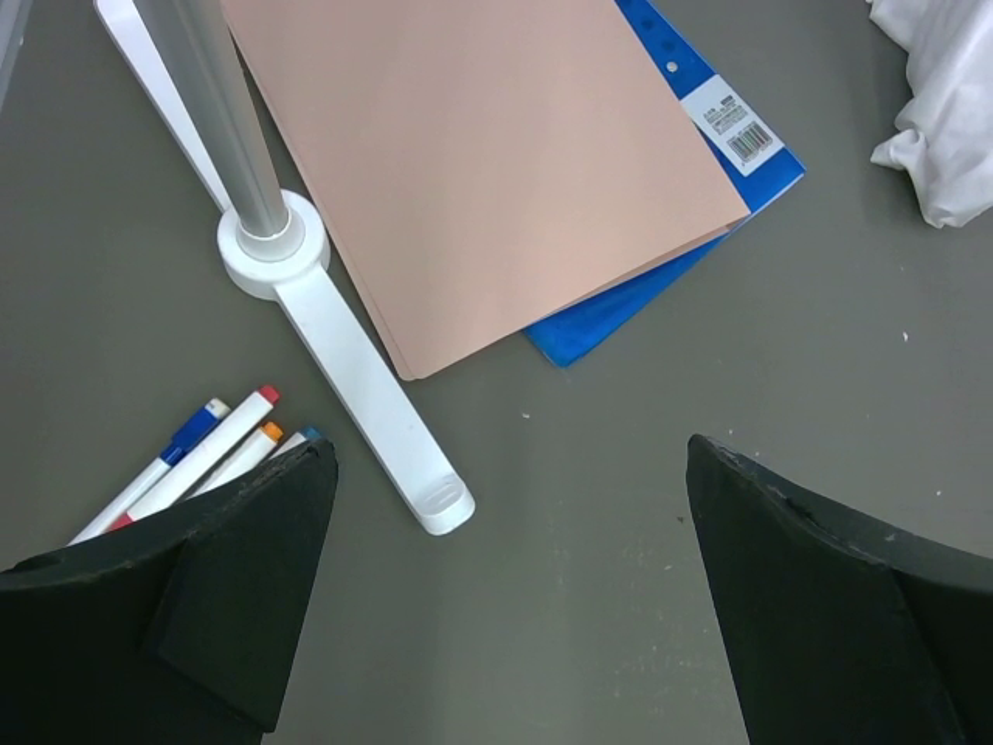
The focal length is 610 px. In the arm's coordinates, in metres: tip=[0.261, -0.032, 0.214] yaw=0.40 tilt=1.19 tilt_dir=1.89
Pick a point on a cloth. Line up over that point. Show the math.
Cloth: at (942, 146)
Going straight down, the gripper lands at: (450, 510)
Offset right in the image ≈ 0.328 m
Offset up in the image ≈ 0.247 m
Image right, in the arm's axes = (cos(yaw), sin(yaw)) = (cos(0.40), sin(0.40)) = (0.921, 0.389)
Image up, in the arm's axes = (-sin(yaw), cos(yaw)) = (-0.389, 0.921)
Move = offset right · image right + offset up · image up = 0.328 · (0.921, 0.389) + 0.247 · (-0.389, 0.921) = (0.206, 0.355) m
Target = tip + move = (0.261, -0.032) + (0.206, 0.355) = (0.467, 0.323) m
Distance to move = √(0.206² + 0.355²) = 0.410 m
Lined up already (within 0.02 m)? 0.410 ≥ 0.02, so no
